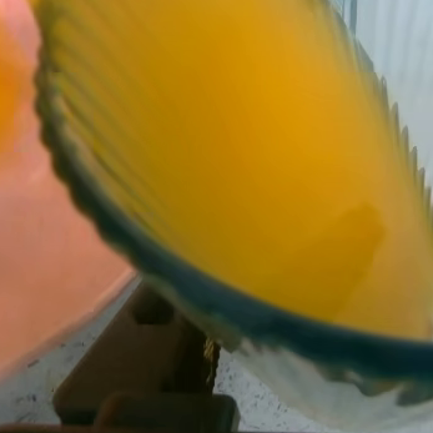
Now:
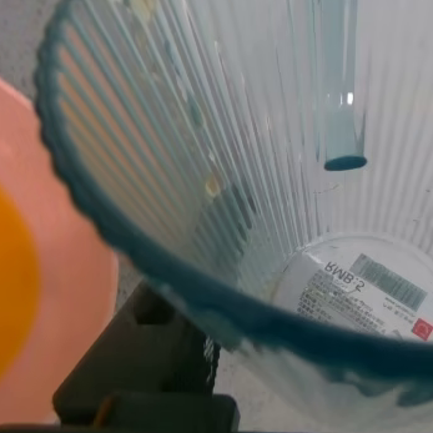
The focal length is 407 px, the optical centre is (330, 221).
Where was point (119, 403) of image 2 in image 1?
on the gripper
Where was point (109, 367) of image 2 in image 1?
on the gripper
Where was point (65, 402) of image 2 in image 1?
on the gripper
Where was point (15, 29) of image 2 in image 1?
out of view
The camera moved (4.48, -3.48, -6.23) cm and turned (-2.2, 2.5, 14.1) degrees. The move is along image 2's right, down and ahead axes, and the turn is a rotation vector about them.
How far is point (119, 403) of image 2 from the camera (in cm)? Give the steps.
In image 1: it moves with the camera, so can't triangulate
Depth ≈ 6.1 cm
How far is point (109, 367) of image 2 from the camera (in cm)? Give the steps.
In image 1: it moves with the camera, so can't triangulate
Depth ≈ 6.9 cm
